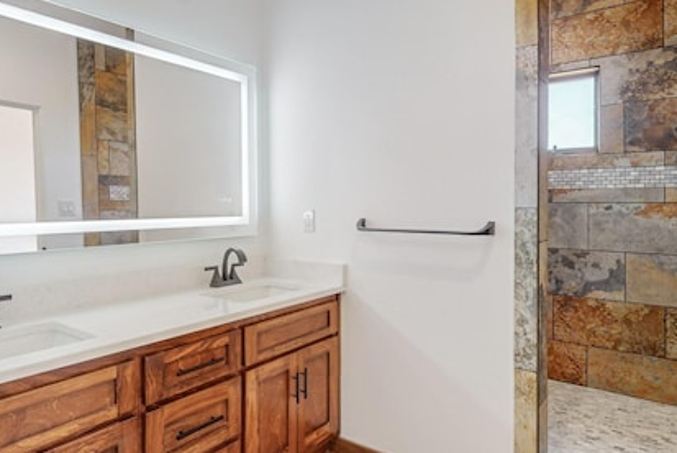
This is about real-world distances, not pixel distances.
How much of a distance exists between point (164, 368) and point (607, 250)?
2693mm

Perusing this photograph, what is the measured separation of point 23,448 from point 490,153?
180 cm

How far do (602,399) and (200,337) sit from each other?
252 cm

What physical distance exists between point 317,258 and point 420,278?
59 cm

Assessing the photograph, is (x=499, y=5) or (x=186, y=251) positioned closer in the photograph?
(x=499, y=5)

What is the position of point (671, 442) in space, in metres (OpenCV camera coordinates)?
(1.67, 1.07, 2.44)

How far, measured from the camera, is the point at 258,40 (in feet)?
8.43

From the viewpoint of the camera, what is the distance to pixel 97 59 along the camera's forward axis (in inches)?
73.2

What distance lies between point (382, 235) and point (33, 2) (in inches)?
65.8

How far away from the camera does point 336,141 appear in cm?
231

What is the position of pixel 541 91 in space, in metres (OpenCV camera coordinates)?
(0.77, -0.52, 1.76)

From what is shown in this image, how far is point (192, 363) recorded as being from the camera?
1660 millimetres

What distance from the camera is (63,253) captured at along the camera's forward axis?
179 cm

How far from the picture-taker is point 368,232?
88.4 inches

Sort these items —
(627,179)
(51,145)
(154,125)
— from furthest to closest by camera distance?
1. (627,179)
2. (154,125)
3. (51,145)

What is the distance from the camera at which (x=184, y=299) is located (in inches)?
80.3

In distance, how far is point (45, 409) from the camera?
4.18 ft

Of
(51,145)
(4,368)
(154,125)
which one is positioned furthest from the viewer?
(154,125)

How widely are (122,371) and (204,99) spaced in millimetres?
1375

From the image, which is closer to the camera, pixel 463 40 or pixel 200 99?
pixel 463 40

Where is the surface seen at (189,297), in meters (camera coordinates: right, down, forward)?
(-0.66, 0.31, 2.08)

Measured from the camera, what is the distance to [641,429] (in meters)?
2.58

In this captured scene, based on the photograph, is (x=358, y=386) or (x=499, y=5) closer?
(x=499, y=5)
